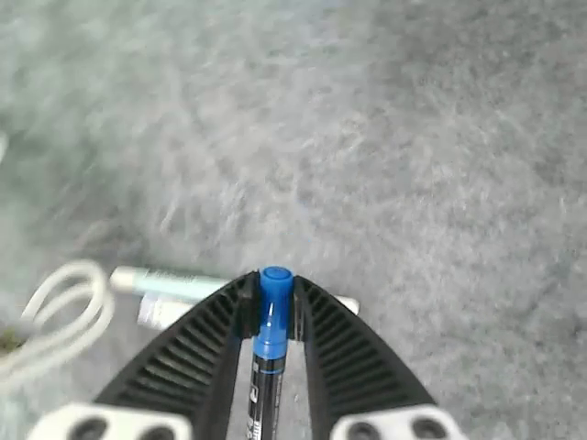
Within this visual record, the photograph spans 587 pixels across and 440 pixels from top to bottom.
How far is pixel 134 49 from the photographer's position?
20.4cm

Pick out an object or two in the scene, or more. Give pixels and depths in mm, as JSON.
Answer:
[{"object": "blue pen", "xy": [271, 313], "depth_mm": 124}]

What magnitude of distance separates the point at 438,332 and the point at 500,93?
131 millimetres

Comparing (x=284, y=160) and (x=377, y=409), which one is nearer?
(x=377, y=409)

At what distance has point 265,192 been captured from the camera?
220 millimetres

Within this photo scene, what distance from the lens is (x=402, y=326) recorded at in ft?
0.777

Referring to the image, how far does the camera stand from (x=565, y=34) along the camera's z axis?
0.188m

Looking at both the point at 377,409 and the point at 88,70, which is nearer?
the point at 377,409

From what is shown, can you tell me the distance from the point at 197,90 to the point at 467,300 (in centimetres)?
18.2

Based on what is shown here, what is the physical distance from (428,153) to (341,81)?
5.6cm

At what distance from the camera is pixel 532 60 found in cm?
19.2

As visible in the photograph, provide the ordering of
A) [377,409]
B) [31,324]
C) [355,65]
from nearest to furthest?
1. [377,409]
2. [355,65]
3. [31,324]

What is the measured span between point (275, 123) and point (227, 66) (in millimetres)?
36

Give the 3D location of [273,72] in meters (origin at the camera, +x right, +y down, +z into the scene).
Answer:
(-0.014, -0.072, 0.202)

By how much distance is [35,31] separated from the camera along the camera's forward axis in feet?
0.677

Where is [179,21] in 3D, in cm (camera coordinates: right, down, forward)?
(-5.9, -9.5, 19.9)

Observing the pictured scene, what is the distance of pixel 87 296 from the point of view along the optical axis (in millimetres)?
247

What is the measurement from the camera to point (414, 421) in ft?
0.247
